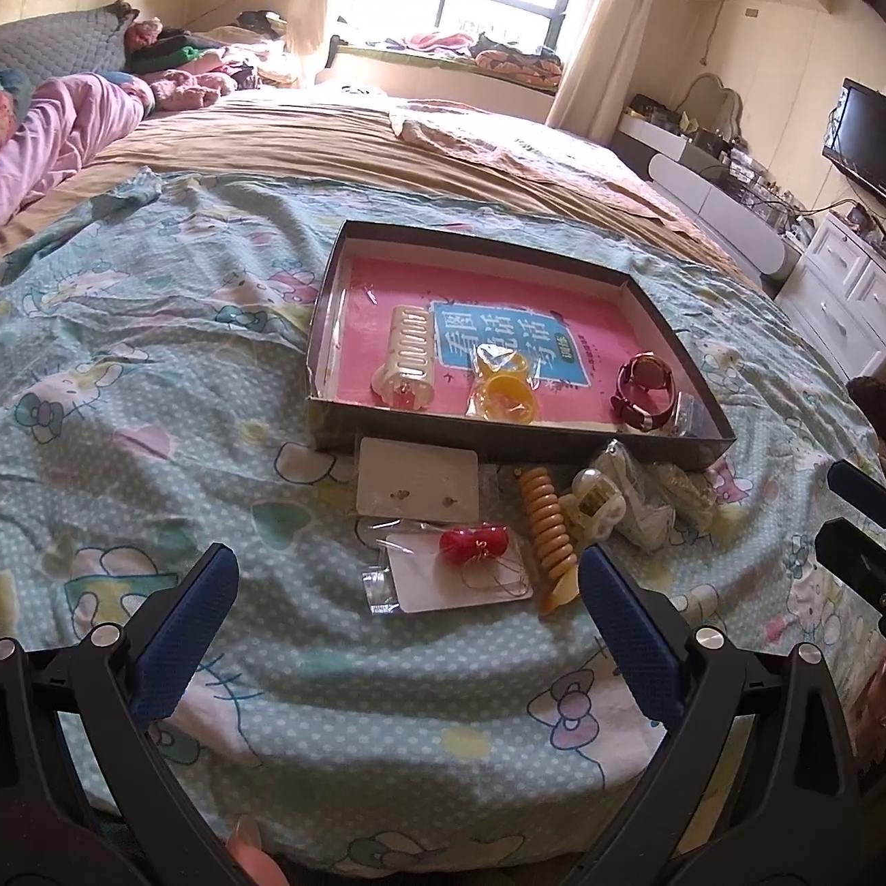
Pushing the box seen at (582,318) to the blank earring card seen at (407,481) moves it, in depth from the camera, closer
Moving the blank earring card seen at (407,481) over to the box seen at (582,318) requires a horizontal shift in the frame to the right.
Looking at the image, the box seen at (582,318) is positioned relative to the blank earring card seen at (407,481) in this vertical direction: up.
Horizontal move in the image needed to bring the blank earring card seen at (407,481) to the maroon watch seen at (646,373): right.
